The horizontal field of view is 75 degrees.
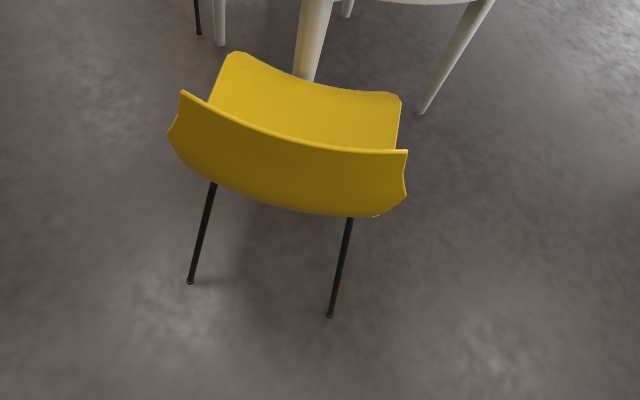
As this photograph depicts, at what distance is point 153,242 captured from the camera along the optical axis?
50.73 inches

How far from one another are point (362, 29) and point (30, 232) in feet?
5.085

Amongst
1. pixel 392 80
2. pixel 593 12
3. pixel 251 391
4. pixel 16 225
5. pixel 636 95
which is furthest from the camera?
pixel 593 12

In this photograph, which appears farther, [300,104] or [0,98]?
[0,98]

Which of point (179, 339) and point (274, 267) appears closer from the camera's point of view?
point (179, 339)

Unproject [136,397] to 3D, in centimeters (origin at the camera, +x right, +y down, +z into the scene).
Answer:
(-47.4, 51.1, 108.4)

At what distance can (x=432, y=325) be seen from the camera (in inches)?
51.91

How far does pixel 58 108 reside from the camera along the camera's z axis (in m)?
1.458

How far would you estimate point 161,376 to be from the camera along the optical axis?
1117 mm

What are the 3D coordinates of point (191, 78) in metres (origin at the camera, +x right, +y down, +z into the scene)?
(-0.499, -0.472, 1.627)

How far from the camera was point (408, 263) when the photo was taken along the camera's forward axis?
4.620 ft

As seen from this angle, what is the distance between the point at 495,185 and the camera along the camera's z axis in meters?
1.638

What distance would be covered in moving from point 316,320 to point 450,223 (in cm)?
61.2

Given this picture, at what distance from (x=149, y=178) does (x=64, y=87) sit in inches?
19.54

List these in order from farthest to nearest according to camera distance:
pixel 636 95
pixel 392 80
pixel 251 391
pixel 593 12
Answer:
pixel 593 12 > pixel 636 95 > pixel 392 80 > pixel 251 391

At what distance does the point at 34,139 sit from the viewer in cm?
138.5

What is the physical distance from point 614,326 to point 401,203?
32.64 inches

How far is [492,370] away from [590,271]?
57.7cm

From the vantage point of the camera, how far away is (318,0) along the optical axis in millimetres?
939

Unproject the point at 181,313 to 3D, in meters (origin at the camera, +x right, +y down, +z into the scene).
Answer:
(-0.397, 0.326, 1.203)

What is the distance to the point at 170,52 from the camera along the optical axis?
167.3 centimetres

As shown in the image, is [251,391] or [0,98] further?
[0,98]

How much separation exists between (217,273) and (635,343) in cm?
140.7
